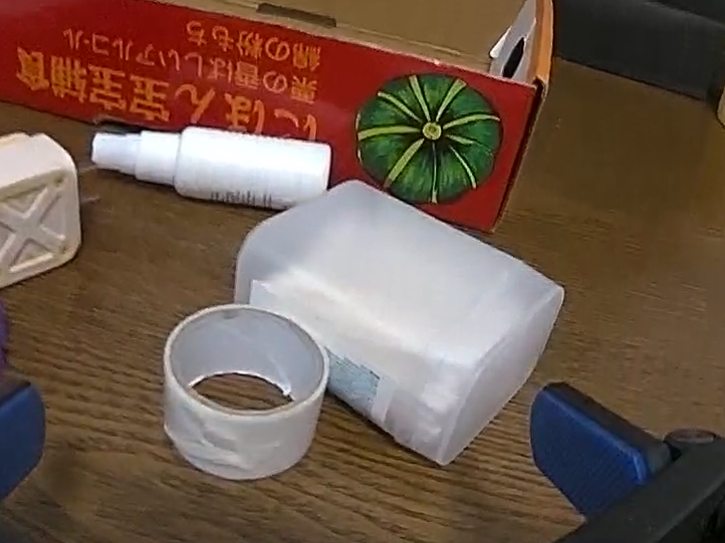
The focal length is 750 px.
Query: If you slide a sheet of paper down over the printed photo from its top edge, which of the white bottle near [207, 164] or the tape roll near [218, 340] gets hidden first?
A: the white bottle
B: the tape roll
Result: A
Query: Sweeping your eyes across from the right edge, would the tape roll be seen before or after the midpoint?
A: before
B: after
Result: B
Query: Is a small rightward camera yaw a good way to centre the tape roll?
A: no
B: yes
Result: A
